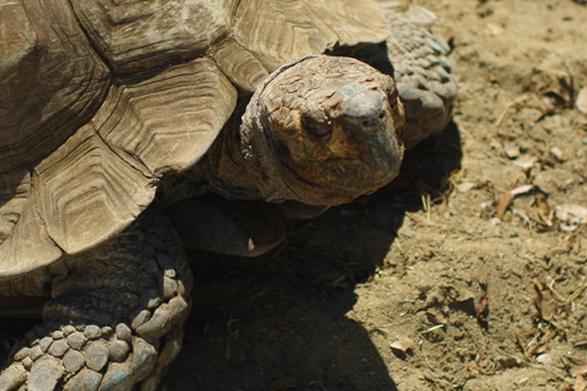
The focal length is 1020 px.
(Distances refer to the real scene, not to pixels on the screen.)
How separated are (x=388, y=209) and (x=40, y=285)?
4.24 ft

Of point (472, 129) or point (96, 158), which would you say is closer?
point (96, 158)

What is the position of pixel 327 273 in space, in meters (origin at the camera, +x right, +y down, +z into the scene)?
(0.12, 0.27, 3.59)

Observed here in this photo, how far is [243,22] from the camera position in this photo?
316 centimetres

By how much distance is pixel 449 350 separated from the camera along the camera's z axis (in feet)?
11.2

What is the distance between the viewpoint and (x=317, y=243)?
368 centimetres

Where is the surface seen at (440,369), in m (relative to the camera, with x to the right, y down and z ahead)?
(0.48, 0.57, 3.37)

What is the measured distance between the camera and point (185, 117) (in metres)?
3.01

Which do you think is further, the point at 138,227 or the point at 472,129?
the point at 472,129

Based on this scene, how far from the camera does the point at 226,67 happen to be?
3.07 metres

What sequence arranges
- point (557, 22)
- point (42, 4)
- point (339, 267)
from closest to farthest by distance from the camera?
point (42, 4)
point (339, 267)
point (557, 22)

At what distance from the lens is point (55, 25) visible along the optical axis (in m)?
3.00

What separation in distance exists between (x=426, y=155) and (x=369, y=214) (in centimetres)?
40

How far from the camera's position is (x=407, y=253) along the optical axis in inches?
142

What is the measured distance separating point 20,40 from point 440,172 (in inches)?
67.6

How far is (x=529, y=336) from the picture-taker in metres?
3.48

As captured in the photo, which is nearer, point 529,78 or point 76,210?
point 76,210

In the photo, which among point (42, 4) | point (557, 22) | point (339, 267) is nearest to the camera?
point (42, 4)

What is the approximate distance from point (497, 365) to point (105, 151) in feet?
4.82

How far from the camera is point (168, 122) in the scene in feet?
9.88

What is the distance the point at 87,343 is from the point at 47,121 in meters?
0.67

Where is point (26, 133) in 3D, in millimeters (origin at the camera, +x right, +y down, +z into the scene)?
(-799, -188, 3044)

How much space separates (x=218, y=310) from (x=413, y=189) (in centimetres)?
89
